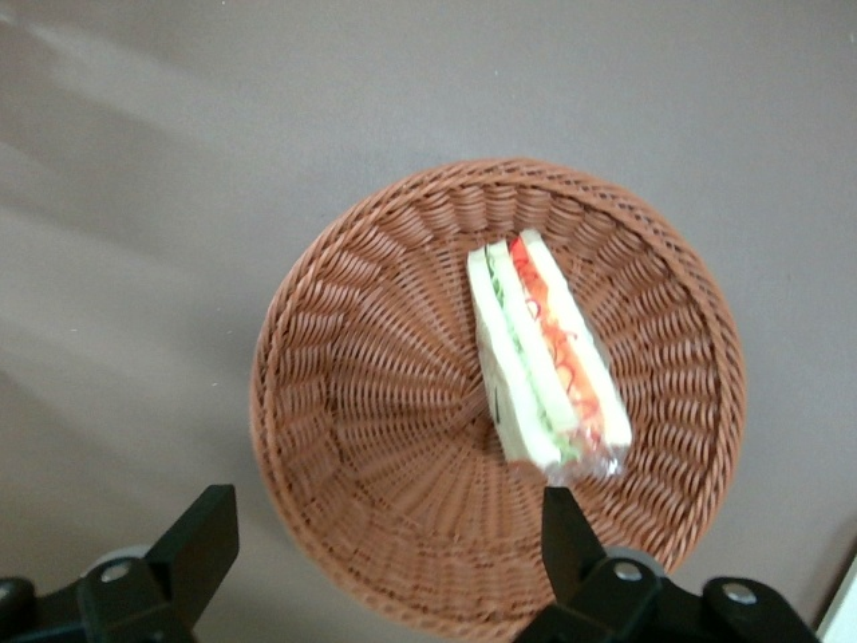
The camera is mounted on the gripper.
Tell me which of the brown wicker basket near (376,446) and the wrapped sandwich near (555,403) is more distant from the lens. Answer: brown wicker basket
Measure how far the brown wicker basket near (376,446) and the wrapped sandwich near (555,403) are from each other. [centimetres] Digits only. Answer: 15.3
